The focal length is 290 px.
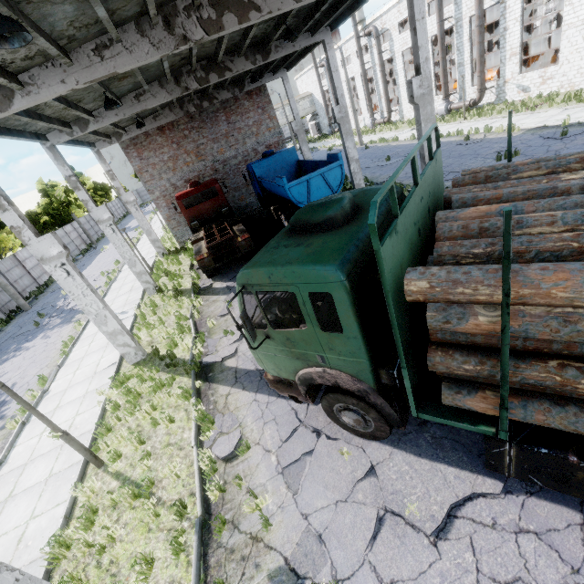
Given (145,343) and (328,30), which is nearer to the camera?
(145,343)

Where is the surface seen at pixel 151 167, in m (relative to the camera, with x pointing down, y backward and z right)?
(-8.51, -19.95, -9.57)

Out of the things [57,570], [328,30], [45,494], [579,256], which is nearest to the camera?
[579,256]

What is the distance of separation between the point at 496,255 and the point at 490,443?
89.8 inches

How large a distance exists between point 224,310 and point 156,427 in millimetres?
4766

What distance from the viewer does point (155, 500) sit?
5742 millimetres

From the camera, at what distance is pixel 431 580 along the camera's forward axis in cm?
361

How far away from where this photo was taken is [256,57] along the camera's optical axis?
511 inches

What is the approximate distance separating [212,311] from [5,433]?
758 centimetres

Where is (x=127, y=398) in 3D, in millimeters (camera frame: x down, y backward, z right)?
(3080, -8461, -4772)

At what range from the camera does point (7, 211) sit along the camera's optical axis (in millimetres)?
7703

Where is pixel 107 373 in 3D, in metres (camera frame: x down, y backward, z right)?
(2.94, -10.50, -6.64)

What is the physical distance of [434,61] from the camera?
96.4 ft

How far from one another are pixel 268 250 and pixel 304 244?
0.63m

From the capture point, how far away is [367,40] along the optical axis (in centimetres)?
3625

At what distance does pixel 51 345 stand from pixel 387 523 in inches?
675

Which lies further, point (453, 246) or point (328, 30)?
point (328, 30)

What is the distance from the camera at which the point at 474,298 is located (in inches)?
95.3

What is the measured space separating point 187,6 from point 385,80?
36.2m

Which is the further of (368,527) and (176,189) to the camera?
(176,189)

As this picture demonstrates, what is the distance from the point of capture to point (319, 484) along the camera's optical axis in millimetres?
4965

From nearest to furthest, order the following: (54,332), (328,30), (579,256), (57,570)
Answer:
(579,256), (57,570), (328,30), (54,332)

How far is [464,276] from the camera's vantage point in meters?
2.43
